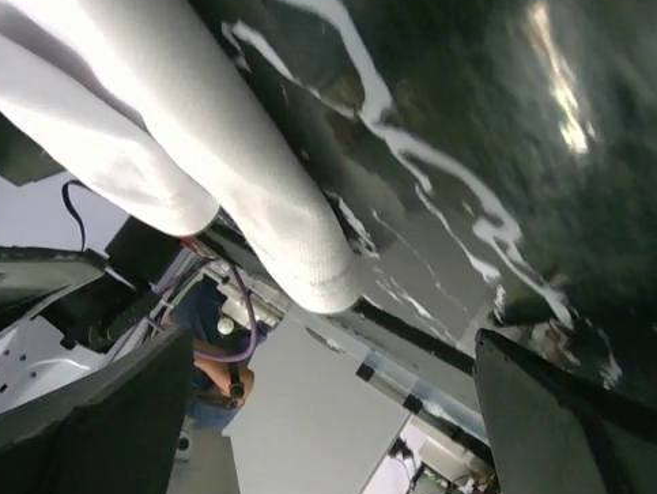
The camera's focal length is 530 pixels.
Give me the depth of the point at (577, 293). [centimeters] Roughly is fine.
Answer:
9 cm
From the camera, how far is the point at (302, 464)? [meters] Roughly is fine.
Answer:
2.31 m
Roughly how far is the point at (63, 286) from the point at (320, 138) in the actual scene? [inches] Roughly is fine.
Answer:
8 in
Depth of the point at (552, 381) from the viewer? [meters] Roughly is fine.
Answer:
0.10 m
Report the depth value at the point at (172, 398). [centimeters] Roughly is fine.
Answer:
13 cm
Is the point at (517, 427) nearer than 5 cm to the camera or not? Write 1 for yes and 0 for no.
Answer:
0
